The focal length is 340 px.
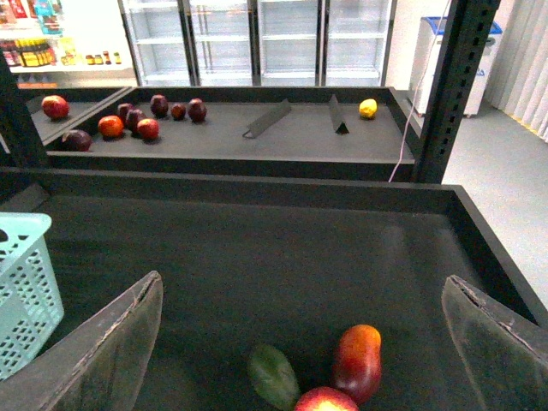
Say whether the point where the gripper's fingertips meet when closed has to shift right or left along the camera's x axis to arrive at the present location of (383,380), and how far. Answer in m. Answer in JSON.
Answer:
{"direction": "right", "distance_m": 0.143}

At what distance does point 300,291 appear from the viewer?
617mm

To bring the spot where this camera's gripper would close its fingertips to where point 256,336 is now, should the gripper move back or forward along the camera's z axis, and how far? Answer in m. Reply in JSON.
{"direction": "forward", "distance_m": 0.432}

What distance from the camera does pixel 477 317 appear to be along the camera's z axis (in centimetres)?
8.4

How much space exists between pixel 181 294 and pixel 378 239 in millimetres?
419

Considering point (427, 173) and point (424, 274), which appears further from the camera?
point (427, 173)

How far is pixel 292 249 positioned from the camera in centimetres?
71.3

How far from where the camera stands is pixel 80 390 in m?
0.063

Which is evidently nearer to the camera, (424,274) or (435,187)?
(424,274)

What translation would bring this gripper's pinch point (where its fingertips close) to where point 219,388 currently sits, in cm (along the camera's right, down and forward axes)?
(-8.2, 22.2, 36.3)

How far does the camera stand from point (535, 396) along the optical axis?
0.225ft

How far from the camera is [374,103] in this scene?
1332 millimetres

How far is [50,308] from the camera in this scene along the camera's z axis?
52.3cm

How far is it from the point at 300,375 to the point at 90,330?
460 mm

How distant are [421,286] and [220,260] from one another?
386 millimetres

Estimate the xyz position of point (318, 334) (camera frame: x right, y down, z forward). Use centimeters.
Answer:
(7.0, 19.6, 53.5)

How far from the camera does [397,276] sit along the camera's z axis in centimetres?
64.5

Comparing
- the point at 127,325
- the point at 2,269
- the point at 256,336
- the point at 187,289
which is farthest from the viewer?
the point at 187,289

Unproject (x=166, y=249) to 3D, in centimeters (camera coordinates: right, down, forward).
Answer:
(-22.7, 8.4, 71.7)

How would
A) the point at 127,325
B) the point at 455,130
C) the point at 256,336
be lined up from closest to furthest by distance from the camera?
the point at 127,325 < the point at 256,336 < the point at 455,130

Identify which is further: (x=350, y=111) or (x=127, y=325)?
(x=350, y=111)

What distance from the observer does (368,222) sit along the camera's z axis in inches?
31.11

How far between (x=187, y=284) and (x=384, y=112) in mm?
1116

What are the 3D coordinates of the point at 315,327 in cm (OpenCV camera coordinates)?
(6.6, 18.9, 54.6)

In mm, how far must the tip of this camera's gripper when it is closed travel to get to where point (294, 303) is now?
513

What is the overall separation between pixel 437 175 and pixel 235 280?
524 mm

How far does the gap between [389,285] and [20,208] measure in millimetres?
890
